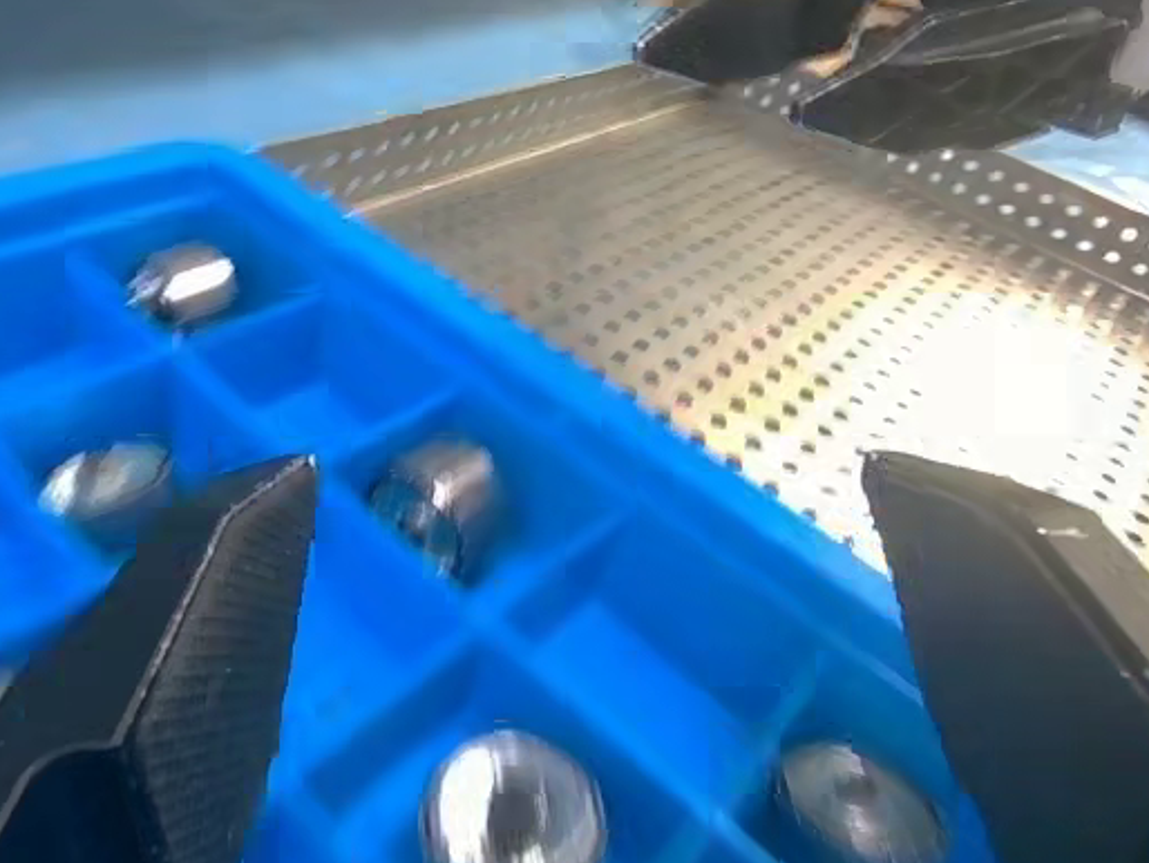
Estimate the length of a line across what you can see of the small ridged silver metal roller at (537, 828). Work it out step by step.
Actual size ≈ 3.3 cm
Edge pixels: (421, 828), (604, 828)
Apparent size = 604 − 421 = 183 px
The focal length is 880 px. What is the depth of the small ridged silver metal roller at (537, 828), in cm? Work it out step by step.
Distance from the camera = focal length × actual size / apparent size = 880 × 3.3 / 183 = 15.9 cm
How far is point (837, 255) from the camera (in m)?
0.43
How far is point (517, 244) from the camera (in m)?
0.38
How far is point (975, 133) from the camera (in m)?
0.21
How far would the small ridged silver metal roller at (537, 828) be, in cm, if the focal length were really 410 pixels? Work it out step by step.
Distance from the camera = focal length × actual size / apparent size = 410 × 3.3 / 183 = 7.4 cm
